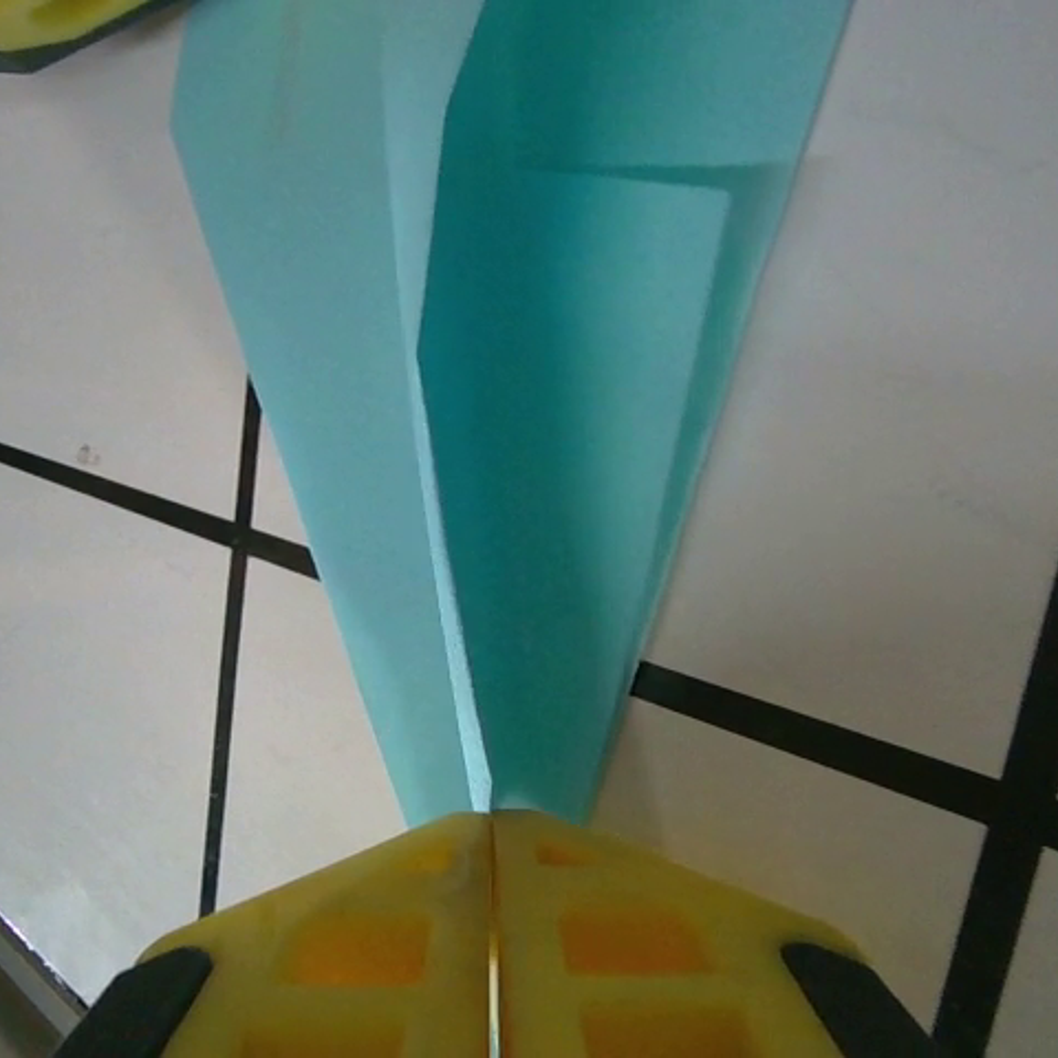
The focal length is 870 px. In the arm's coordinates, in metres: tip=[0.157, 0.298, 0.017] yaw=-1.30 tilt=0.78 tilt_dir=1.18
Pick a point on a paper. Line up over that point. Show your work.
Paper: at (490, 214)
Going straight down, the gripper lands at: (534, 838)
Error right in the image ~ -0.001 m
Error up in the image ~ 0.070 m
Image right, in the arm's axes = (cos(yaw), sin(yaw)) = (cos(-1.30), sin(-1.30)) = (0.267, -0.964)
Image up, in the arm's axes = (-sin(yaw), cos(yaw)) = (0.964, 0.267)
Move = error right * image right + error up * image up = -0.001 * (0.267, -0.964) + 0.070 * (0.964, 0.267) = (0.067, 0.020) m
Goal = tip + move = (0.157, 0.298) + (0.067, 0.020) = (0.224, 0.318) m
Length of the move = sqrt(0.067**2 + 0.020**2) = 0.070 m
Lined up before the move (within 0.02 m)? 0.070 >= 0.02, so no
